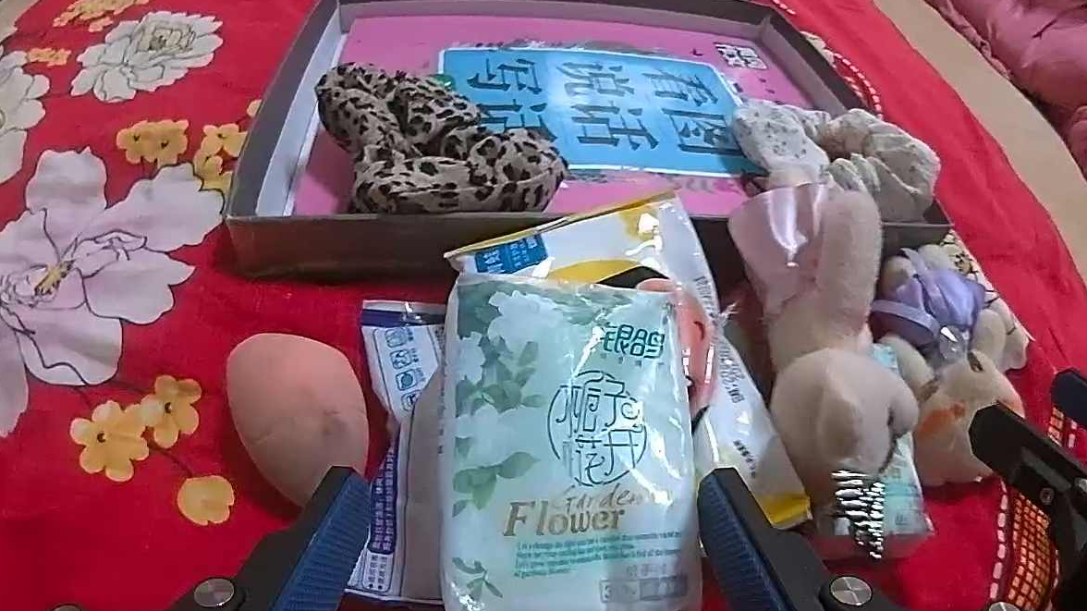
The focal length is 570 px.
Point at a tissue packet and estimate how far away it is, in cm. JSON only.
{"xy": [566, 420], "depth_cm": 11.7}
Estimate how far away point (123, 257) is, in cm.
18.5
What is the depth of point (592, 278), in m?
0.17
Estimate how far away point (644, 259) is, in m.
0.17
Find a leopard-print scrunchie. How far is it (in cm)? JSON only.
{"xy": [411, 177], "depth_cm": 18.4}
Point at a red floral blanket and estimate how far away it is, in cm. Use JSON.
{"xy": [57, 186], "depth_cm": 20.3}
